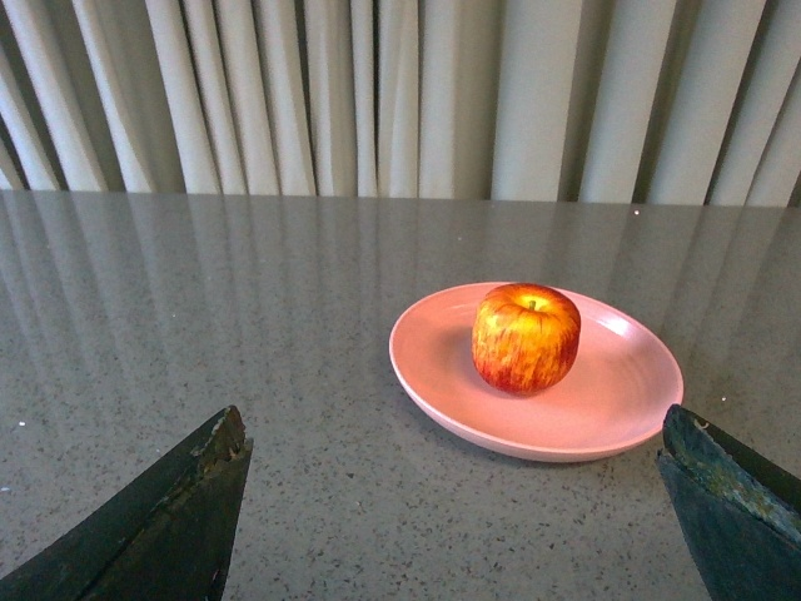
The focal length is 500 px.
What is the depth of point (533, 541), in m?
0.244
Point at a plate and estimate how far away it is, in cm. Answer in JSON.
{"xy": [626, 401], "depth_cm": 33.0}
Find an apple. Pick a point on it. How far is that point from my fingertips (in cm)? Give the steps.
Where the fingertips would meet: at (444, 413), depth ≈ 10.2 cm
Apple: at (526, 336), depth ≈ 29.8 cm
Forward = object depth − fingertip depth = 29.8 − 10.2 = 19.6 cm
Right of the fingertips ≈ 6.6 cm
Down from the fingertips ≈ -0.4 cm
Straight-line distance = √(forward² + right² + down²) = √(19.6² + 6.6² + (-0.4)²) = 20.7 cm
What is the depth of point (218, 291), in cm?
47.7
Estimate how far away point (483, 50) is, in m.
0.644
